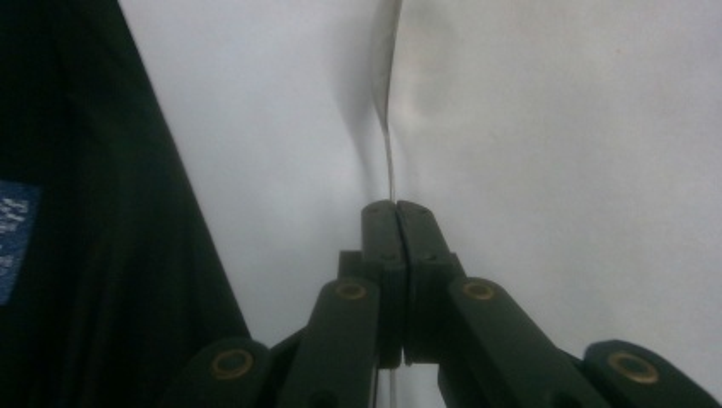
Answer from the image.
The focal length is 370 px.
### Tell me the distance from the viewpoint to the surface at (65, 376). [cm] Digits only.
15.7

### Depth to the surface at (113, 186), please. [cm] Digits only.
16.9

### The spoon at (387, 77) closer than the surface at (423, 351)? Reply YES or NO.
NO

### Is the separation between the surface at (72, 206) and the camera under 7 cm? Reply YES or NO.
NO

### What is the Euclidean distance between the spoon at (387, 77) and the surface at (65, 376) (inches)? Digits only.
7.1

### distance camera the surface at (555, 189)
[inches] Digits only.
5.0

